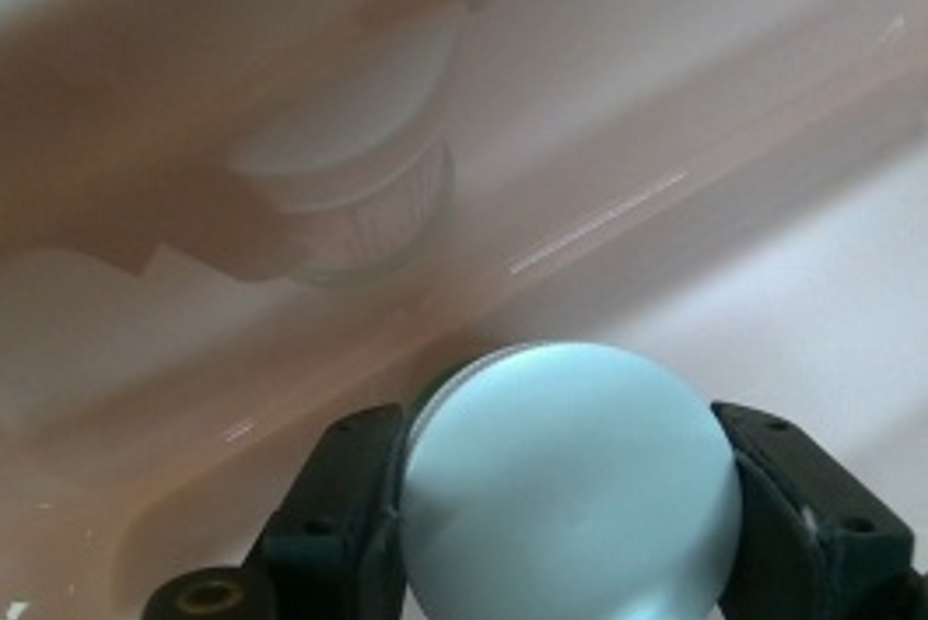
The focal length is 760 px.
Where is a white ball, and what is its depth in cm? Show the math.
Position in the image: (569, 488)
Edges: (404, 516), (740, 516)
Size in pixels = 740 - 404 = 336 px
Physical size: about 4.0 cm
Distance from the camera = focal length * physical size / size in pixels = 760 * 4.0 / 336 = 9.0 cm
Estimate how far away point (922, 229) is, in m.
0.154
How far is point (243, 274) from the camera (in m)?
0.145
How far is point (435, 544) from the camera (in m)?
0.088
